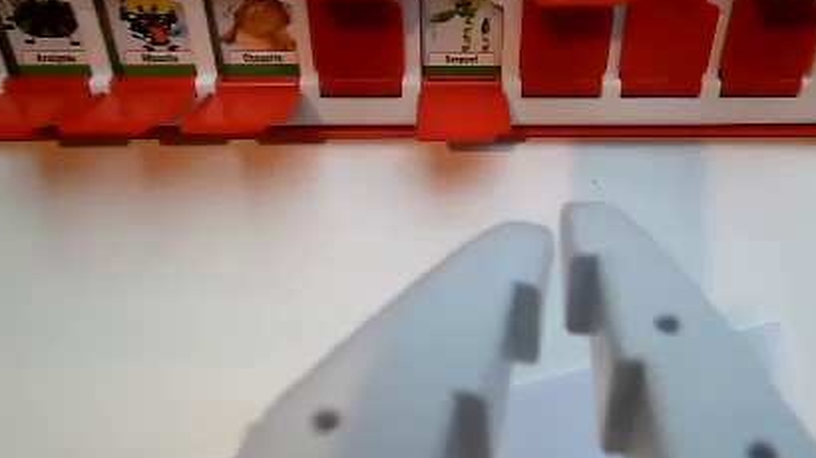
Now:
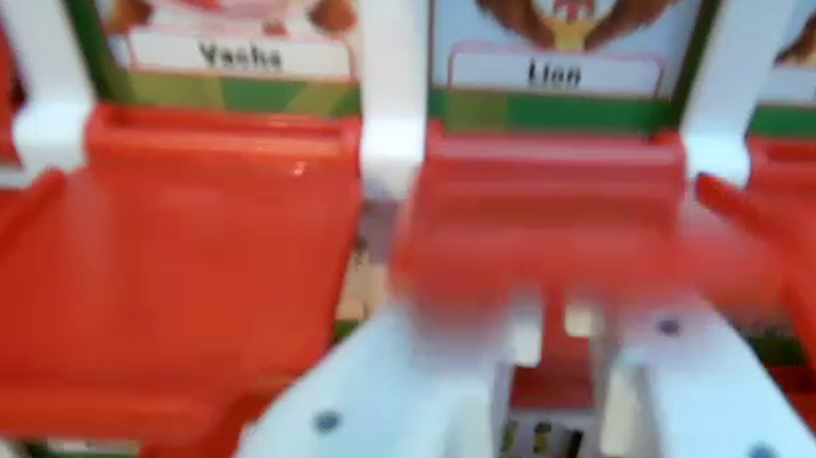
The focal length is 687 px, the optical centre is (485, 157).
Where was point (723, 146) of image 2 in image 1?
out of view
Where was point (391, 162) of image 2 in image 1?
out of view
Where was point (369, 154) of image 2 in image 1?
out of view
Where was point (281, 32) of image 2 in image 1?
out of view
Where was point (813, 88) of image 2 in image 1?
out of view
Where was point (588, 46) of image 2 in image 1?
out of view
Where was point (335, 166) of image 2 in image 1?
out of view
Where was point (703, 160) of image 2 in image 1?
out of view
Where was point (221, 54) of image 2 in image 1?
out of view
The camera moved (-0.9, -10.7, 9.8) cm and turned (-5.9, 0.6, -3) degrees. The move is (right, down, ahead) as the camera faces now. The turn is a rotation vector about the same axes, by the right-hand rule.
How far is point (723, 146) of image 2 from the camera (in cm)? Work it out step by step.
Same point in image 1: out of view, so can't triangulate
Depth by eye ≈ 6.8 cm
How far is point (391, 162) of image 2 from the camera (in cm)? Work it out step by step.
Same point in image 1: out of view, so can't triangulate
Depth by eye ≈ 6.6 cm
